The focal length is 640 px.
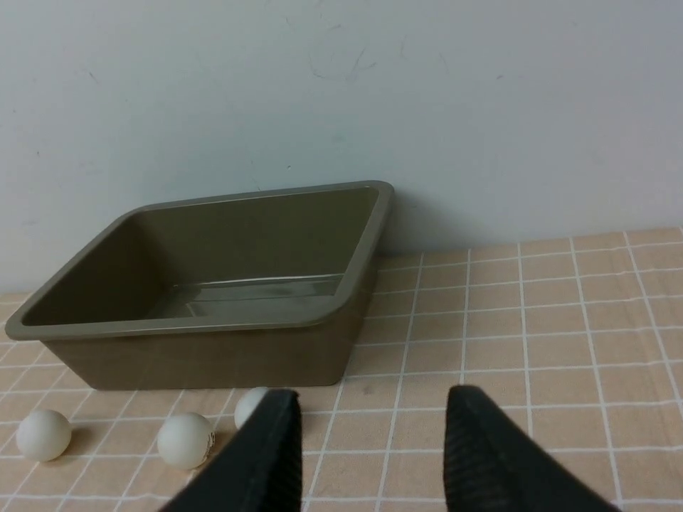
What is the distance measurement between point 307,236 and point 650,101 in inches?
13.28

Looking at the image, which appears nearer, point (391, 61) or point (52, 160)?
point (391, 61)

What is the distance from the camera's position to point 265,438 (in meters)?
0.094

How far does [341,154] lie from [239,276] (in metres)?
0.180

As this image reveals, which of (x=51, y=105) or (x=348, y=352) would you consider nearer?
(x=348, y=352)

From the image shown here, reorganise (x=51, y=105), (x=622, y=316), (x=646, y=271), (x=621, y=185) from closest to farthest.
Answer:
(x=622, y=316) < (x=646, y=271) < (x=621, y=185) < (x=51, y=105)

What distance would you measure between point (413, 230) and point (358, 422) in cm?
25.0

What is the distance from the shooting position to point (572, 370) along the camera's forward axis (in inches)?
18.64

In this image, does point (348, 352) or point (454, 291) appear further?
point (454, 291)

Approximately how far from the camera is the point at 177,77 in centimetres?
62.8

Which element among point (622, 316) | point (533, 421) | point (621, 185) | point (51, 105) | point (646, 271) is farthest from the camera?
point (51, 105)

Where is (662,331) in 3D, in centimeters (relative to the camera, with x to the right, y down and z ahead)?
(24.3, 5.7, 48.7)

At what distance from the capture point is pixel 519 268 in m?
0.606

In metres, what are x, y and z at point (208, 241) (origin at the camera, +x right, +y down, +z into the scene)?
(-0.143, -0.016, 0.698)

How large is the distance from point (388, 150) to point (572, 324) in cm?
23.6

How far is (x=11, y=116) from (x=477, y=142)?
19.08 inches

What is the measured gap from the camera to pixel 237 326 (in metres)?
0.465

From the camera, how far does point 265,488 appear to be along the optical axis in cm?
8.3

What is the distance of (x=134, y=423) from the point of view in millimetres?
537

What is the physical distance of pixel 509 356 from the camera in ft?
1.646

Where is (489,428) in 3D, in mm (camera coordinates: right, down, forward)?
(22, 26, 96)

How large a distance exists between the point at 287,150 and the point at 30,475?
0.364m

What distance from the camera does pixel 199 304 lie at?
680mm
